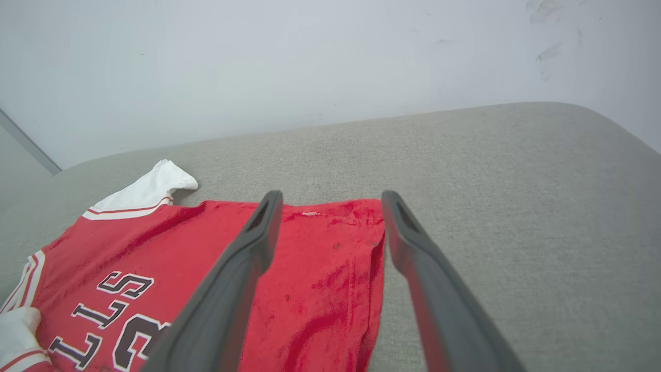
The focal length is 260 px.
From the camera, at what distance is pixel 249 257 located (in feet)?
0.248

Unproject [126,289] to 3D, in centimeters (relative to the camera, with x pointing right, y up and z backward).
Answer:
(-20.5, -10.7, -24.9)

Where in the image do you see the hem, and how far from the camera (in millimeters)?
(375, 259), 222 millimeters

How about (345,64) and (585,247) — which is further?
(345,64)

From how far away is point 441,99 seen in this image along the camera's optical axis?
56.9 cm

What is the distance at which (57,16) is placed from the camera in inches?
21.02

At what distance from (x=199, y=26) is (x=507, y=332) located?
687 millimetres

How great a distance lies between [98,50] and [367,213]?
0.757m

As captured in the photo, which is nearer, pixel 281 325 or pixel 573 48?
pixel 281 325

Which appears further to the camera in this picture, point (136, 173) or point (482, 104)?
point (482, 104)

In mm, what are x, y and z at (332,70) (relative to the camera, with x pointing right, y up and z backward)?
(7, 248, -554)

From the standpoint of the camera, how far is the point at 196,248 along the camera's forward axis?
0.891ft

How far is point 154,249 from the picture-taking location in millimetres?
282

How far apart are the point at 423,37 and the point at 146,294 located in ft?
1.950

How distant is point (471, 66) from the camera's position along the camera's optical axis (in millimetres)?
518

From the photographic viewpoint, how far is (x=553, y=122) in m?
0.341

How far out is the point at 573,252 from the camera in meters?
0.199

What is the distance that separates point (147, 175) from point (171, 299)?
0.823 ft
